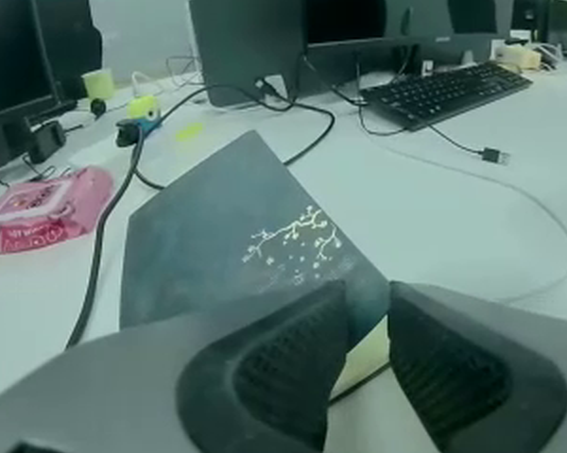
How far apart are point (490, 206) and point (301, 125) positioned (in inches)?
12.04

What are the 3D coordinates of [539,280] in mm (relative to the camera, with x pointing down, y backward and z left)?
(50, -152, -169)

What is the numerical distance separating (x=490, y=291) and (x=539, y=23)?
4.479 ft

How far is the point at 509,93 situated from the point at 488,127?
21.1 centimetres

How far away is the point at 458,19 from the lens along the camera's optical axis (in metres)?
0.42

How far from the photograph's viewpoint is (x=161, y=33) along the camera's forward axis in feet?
7.05

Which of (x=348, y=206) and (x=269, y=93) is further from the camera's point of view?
(x=269, y=93)

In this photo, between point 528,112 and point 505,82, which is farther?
point 505,82

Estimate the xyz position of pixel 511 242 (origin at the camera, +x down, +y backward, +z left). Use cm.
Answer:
(2.3, -18.3, -17.3)

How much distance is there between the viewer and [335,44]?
376 millimetres

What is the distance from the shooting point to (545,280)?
0.494 feet

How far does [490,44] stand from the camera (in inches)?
23.45

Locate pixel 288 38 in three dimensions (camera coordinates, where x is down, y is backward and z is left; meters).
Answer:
(-0.342, -0.461, 0.007)

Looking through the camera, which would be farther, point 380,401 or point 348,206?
point 348,206

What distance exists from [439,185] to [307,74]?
0.39 meters

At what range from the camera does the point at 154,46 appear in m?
2.20

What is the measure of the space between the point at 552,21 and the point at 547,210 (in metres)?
1.25

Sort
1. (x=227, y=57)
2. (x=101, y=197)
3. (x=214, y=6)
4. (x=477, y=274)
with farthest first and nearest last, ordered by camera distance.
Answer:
(x=227, y=57), (x=214, y=6), (x=101, y=197), (x=477, y=274)

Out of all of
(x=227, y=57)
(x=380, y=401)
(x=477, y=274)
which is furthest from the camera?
(x=227, y=57)

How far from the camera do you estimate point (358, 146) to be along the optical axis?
0.35m

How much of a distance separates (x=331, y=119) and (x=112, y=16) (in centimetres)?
265.6

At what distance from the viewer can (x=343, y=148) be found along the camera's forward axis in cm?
35.1

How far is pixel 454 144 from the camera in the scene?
0.31 metres
